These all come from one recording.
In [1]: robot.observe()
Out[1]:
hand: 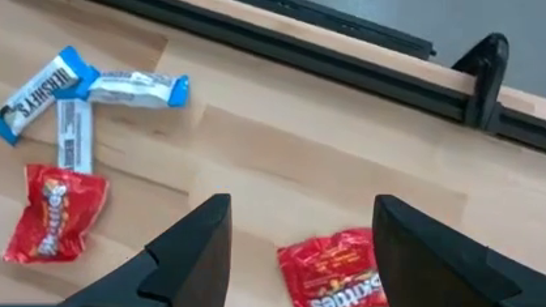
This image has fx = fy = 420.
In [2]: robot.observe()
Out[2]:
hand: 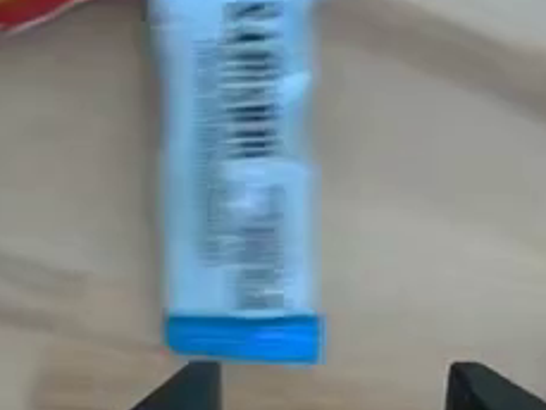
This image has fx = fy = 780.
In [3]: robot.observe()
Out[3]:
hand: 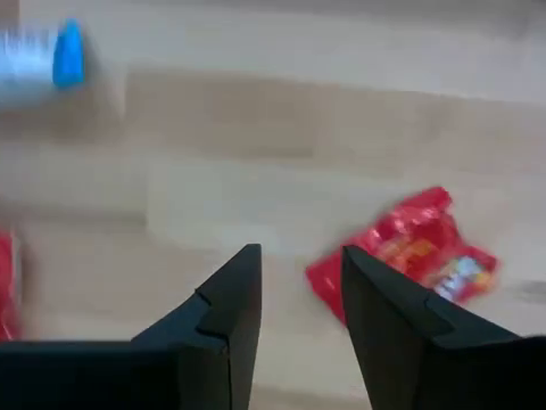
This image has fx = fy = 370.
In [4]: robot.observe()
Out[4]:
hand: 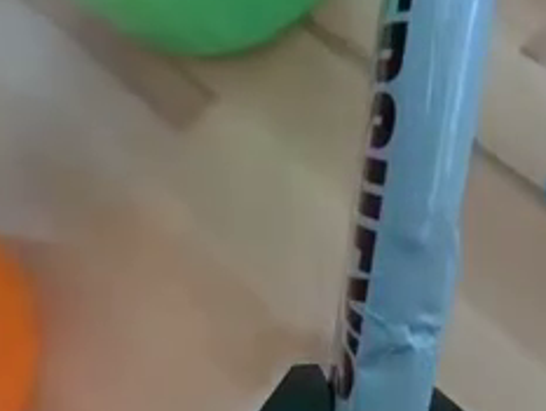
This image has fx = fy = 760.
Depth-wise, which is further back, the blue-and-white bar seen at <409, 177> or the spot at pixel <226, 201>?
The spot at pixel <226, 201>
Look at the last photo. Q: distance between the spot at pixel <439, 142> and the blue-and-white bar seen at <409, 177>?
0.004 metres
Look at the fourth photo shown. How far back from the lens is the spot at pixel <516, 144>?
0.289 metres
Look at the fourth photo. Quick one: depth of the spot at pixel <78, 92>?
0.346 metres
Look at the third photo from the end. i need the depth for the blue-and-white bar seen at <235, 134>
0.158 metres
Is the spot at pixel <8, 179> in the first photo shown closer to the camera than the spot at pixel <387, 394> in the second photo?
No
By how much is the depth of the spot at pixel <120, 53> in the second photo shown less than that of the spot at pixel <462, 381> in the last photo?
0.110 metres
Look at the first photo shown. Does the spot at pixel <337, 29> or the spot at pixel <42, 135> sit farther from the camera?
The spot at pixel <337, 29>
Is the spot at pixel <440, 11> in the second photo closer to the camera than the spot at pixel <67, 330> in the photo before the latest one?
Yes
